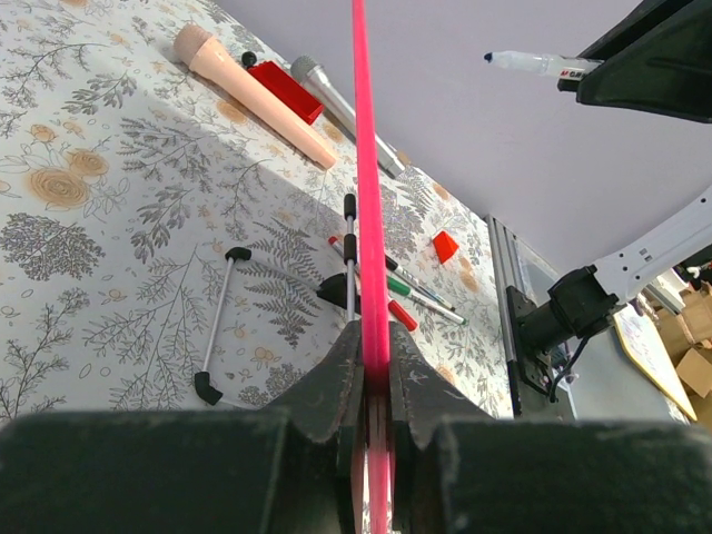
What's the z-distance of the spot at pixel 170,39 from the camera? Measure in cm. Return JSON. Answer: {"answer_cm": 61.0}
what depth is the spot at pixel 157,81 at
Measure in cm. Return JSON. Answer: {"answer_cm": 53.9}
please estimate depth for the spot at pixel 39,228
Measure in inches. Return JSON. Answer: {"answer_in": 13.7}
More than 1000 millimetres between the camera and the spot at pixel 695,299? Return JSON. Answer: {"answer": true}
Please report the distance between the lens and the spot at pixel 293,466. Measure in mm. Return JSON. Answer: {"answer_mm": 43}
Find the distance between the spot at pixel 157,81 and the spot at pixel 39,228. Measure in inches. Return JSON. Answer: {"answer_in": 10.3}
